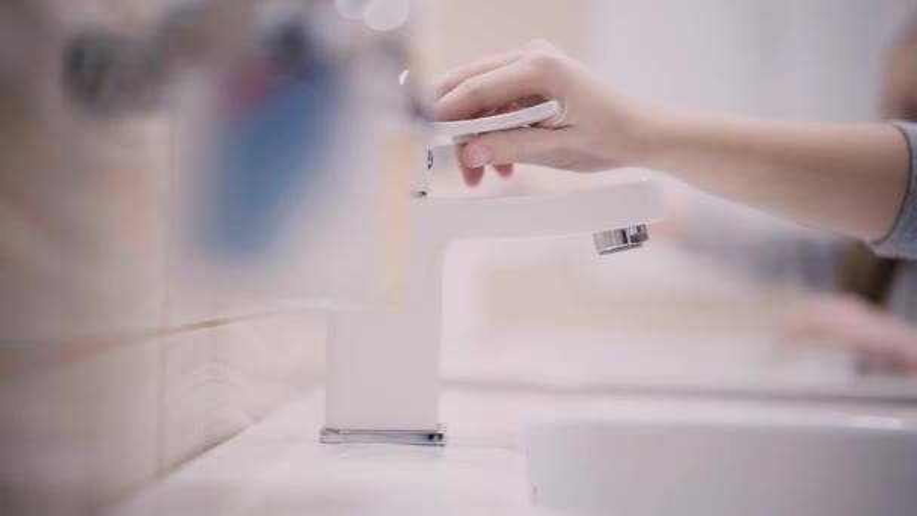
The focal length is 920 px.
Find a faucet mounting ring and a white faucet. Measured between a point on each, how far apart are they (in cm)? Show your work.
Faucet mounting ring: pixel (385, 436), depth ≈ 41.0 cm
White faucet: pixel (412, 329), depth ≈ 40.8 cm
Offset across the image ≈ 4.9 cm
Depth offset = 41.0 − 40.8 = 0.2 cm
Straight-line distance = √(offset across the image² + depth offset²) = √(4.9² + 0.2²) = 4.9 cm
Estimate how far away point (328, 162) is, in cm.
27.1
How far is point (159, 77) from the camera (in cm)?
26.3
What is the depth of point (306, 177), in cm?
27.1
